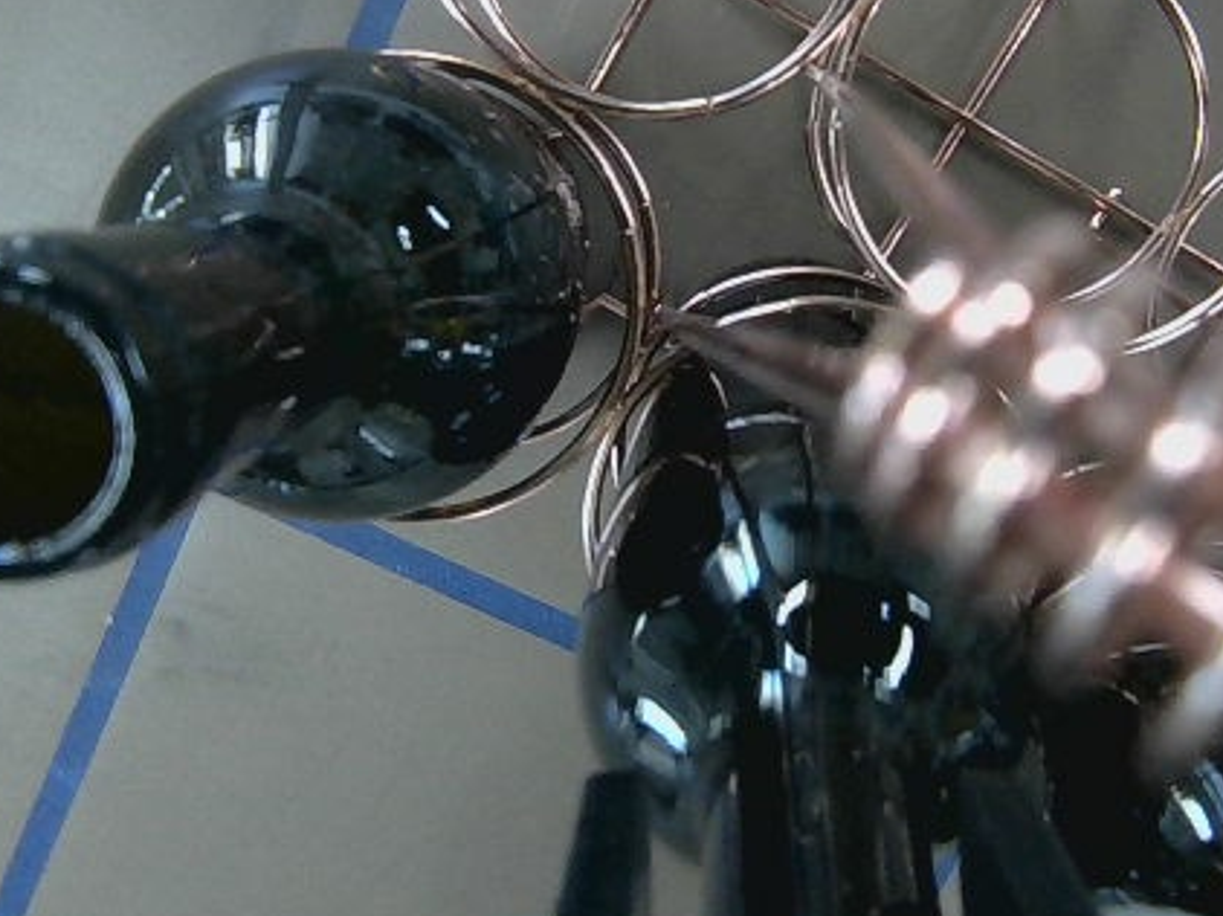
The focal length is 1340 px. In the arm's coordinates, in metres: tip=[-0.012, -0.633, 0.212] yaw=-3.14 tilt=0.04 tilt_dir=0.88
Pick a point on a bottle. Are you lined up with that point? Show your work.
Bottle: pixel (314, 305)
Where the gripper would land: (806, 851)
Error right in the picture ≈ -0.056 m
Error up in the picture ≈ 0.065 m
Picture right, in the arm's axes = (cos(yaw), sin(yaw)) = (cos(-3.14), sin(-3.14)) = (-1.000, -0.002)
Picture up, in the arm's axes = (-sin(yaw), cos(yaw)) = (0.002, -1.000)
Move = error right × picture right + error up × picture up = -0.056 × (-1.000, -0.002) + 0.065 × (0.002, -1.000) = (0.056, -0.065) m
New position = tip + move = (-0.012, -0.633) + (0.056, -0.065) = (0.044, -0.698) m
Distance to move = √(0.056² + (-0.065)²) = 0.086 m
Lined up (within 0.02 m)? 0.086 ≥ 0.02, so no
